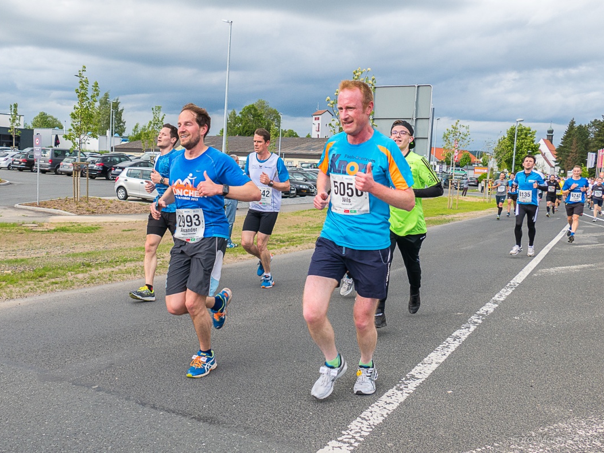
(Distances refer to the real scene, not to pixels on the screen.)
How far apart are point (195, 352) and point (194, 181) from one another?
1.50 meters

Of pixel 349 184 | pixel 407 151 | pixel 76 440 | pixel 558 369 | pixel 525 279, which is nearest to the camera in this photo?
pixel 76 440

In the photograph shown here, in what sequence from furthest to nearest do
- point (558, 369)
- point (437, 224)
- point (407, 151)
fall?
point (437, 224) > point (407, 151) > point (558, 369)

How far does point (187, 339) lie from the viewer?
513 cm

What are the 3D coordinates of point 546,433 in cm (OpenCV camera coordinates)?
(147, 124, 336)

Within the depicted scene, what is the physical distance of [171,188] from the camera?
4.65 meters

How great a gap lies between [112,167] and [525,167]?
3318 cm

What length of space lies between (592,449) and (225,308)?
112 inches

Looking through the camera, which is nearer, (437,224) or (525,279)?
(525,279)

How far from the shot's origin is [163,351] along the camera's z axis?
15.6 ft

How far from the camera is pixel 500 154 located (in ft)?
185

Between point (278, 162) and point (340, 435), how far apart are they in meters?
4.75

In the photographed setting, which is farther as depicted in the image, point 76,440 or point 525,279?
point 525,279

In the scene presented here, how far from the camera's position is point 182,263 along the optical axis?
419cm

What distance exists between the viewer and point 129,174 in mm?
23681

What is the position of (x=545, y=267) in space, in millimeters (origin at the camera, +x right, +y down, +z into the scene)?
(4323, 723, 9959)

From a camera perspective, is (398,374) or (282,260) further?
(282,260)

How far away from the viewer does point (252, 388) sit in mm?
3944

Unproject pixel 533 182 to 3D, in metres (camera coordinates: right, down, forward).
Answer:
(4.44, -0.84, 10.76)

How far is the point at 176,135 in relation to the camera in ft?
21.0

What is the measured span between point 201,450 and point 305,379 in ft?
4.14

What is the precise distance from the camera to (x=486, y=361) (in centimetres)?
469

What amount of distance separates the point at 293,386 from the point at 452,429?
3.79ft
